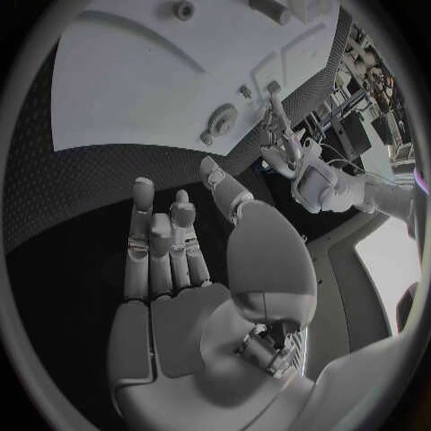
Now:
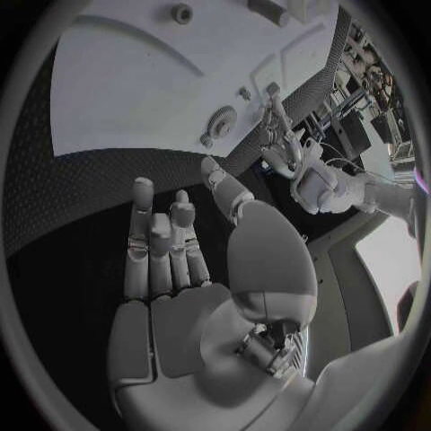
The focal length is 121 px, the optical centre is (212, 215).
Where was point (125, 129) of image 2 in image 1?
[125, 125]
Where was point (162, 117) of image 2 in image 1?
[163, 113]
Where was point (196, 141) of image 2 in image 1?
[196, 138]
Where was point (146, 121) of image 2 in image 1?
[147, 118]
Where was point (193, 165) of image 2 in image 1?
[193, 163]
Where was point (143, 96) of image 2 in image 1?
[143, 92]
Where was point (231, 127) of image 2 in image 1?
[231, 126]
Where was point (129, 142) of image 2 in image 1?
[129, 138]
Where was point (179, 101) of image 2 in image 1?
[179, 98]
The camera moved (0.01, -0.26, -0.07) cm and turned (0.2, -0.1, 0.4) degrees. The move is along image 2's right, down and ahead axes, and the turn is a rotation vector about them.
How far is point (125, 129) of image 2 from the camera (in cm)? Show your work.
In image 1: (125, 125)
Lens distortion: too large to triangulate
Depth: about 10.5 cm
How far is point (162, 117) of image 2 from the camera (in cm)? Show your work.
In image 1: (163, 113)
Lens distortion: too large to triangulate
Depth: about 12.6 cm
